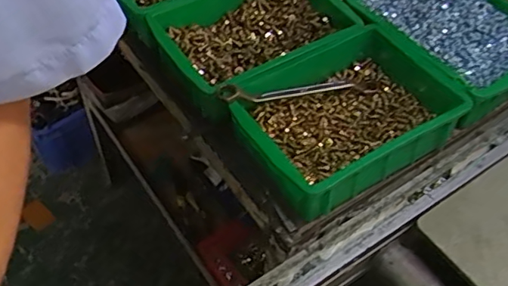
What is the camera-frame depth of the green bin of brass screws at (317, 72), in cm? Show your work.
Edge pixels: (267, 173), (441, 73)
Real size across the line of sight ≈ 24.9 cm
Size in the image = √((441 - 267)² + (173 - 73)²) = 201 px
Focal length ≈ 540 px
Depth = focal length · real size / size in the image = 540 · 24.9 / 201 = 66.9 cm
